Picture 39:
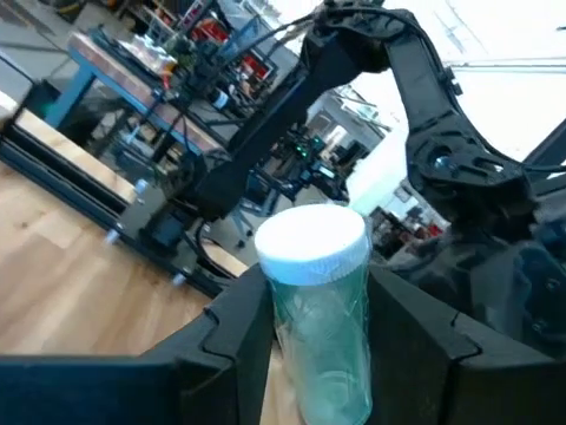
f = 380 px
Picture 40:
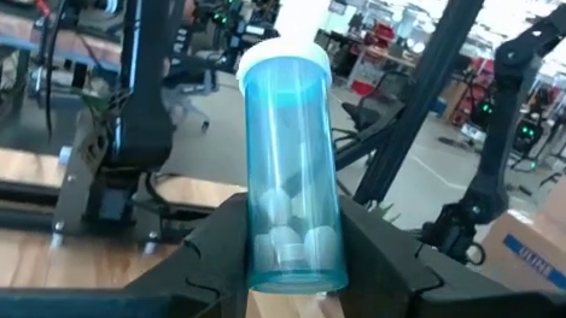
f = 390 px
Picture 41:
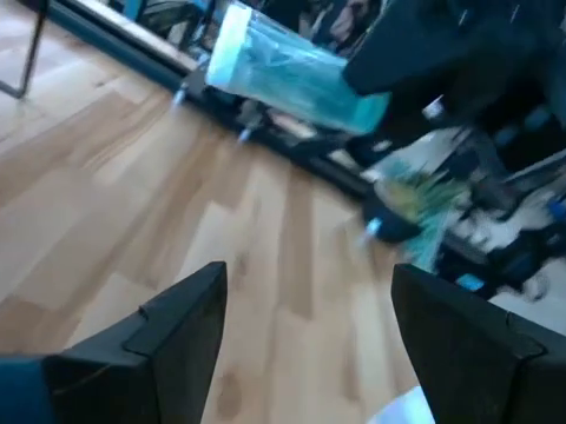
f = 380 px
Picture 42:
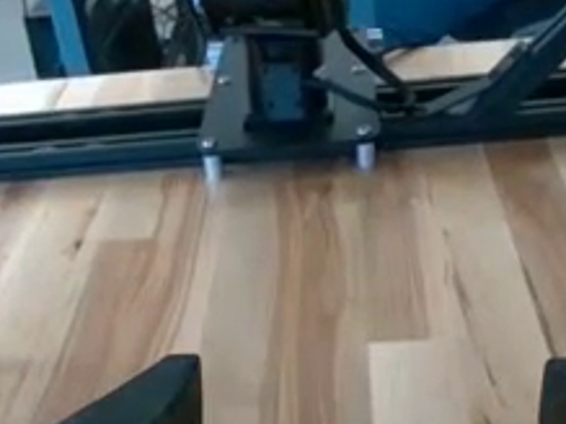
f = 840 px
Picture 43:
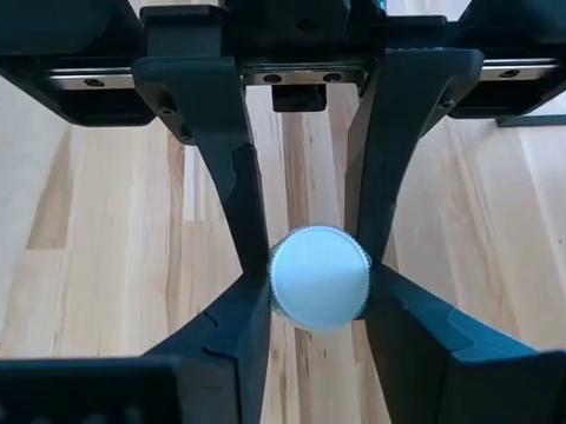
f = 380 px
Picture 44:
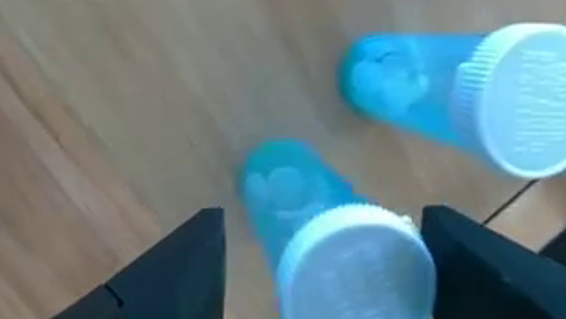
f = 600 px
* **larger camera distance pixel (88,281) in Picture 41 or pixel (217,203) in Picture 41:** Pixel (217,203) in Picture 41.
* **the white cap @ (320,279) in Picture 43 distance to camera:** 9.6 centimeters.
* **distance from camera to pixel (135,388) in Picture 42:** 9.2 centimeters.
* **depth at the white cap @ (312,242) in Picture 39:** 9.5 centimeters.
